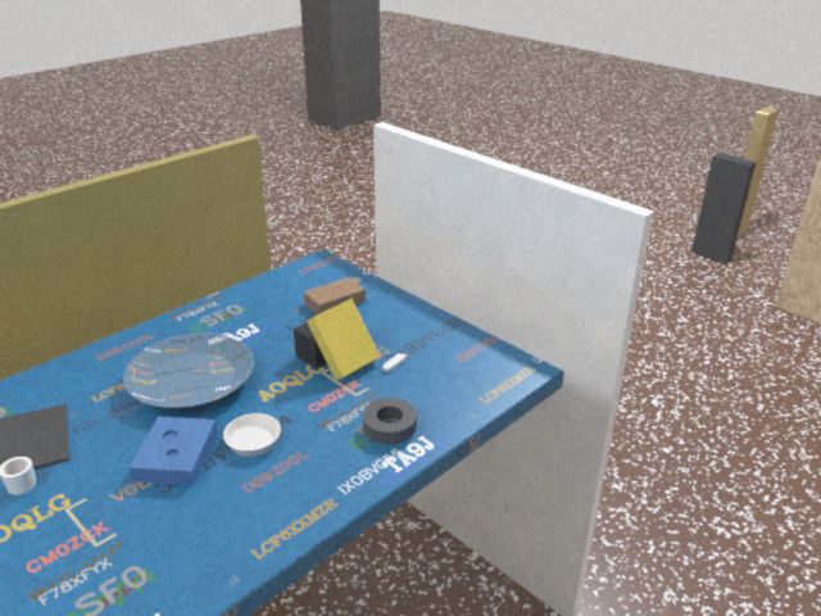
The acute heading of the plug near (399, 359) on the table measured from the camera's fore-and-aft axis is 37 degrees.
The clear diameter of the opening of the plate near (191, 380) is 158 millimeters.
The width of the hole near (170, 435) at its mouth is 18 millimeters.
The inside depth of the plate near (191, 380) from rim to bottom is 16 millimeters.
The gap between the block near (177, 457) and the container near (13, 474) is 103 millimeters.
